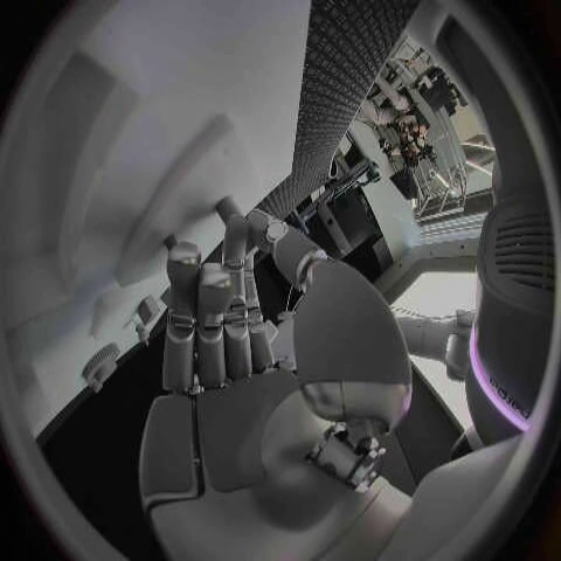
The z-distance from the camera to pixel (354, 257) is two hundred ninety-three centimetres.
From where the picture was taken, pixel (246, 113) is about six centimetres away.
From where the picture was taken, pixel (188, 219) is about ten centimetres away.
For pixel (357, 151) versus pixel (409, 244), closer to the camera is pixel (357, 151).
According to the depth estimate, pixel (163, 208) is seven centimetres from the camera.
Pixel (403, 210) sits two hundred forty centimetres from the camera.
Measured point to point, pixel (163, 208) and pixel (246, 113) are six centimetres apart.
